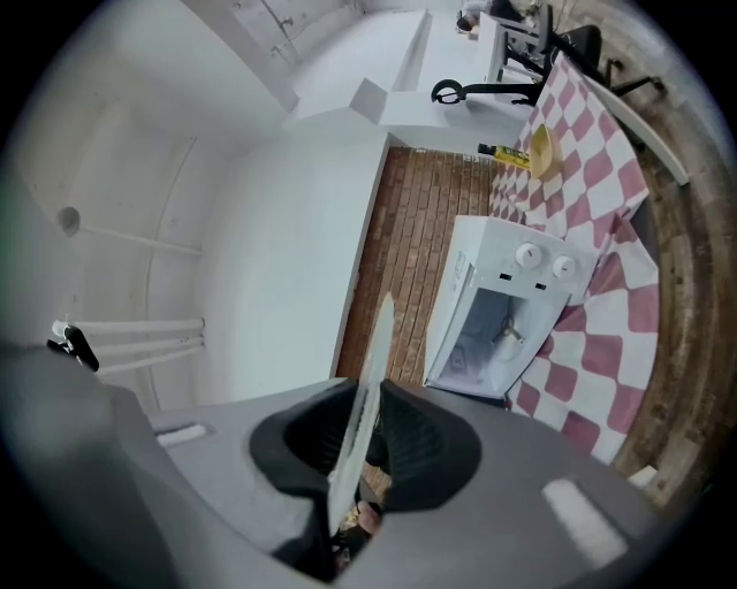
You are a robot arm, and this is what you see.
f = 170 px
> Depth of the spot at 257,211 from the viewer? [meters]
1.175m.
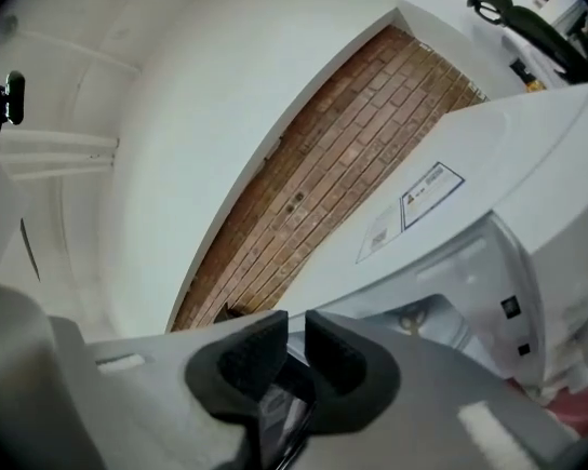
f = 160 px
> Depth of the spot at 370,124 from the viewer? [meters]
0.614m.
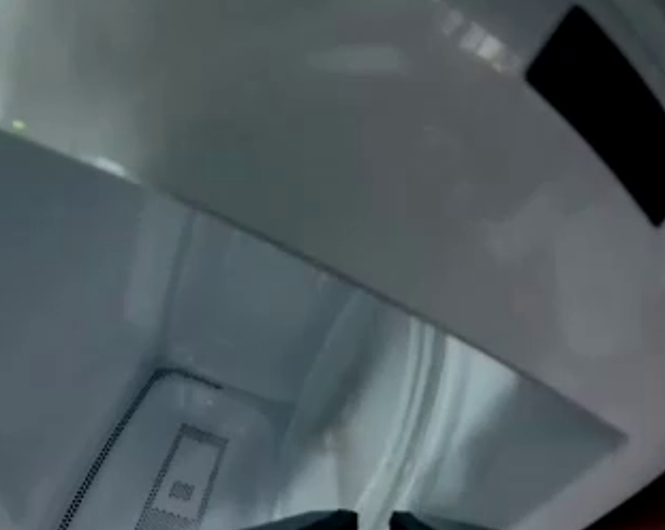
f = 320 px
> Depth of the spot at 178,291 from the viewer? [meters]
0.348m.
